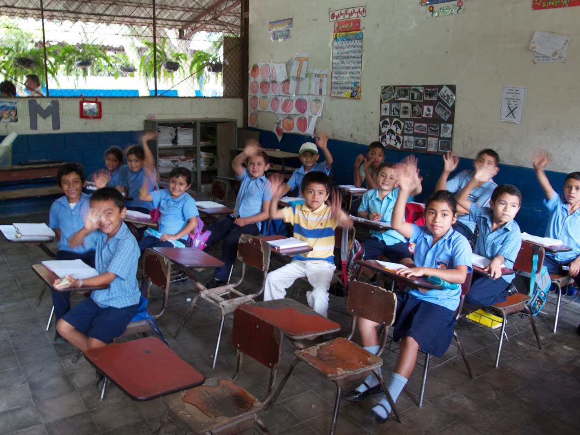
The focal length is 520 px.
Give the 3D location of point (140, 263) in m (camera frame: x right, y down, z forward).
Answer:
(-1.43, 0.44, 4.96)

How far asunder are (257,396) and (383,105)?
160 inches

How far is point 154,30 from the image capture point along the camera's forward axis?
7.52m

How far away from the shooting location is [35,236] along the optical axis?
340cm

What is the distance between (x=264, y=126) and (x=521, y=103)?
4260 mm

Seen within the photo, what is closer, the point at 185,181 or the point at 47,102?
the point at 185,181

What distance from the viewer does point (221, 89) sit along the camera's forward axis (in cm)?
836

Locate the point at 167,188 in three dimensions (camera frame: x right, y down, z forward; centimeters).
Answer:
(-104, -25, 441)

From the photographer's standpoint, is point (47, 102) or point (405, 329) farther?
point (47, 102)

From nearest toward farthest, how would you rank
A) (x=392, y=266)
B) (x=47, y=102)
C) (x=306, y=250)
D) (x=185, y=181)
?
(x=392, y=266) → (x=306, y=250) → (x=185, y=181) → (x=47, y=102)

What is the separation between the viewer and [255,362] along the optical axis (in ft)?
10.5

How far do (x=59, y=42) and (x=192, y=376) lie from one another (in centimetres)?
643

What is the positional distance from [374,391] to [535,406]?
889mm

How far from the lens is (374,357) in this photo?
236 centimetres

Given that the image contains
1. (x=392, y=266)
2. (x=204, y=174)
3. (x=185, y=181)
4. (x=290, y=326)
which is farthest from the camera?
(x=204, y=174)

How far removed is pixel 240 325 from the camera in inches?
94.1

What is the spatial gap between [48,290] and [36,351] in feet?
3.68

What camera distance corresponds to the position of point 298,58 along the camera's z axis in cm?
716

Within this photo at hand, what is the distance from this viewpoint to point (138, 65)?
7.64 meters

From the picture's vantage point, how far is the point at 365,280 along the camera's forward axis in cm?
473

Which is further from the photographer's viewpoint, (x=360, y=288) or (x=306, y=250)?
(x=306, y=250)

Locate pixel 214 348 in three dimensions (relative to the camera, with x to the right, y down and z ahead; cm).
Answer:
(-49, 85, 338)

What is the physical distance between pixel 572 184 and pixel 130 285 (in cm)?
320
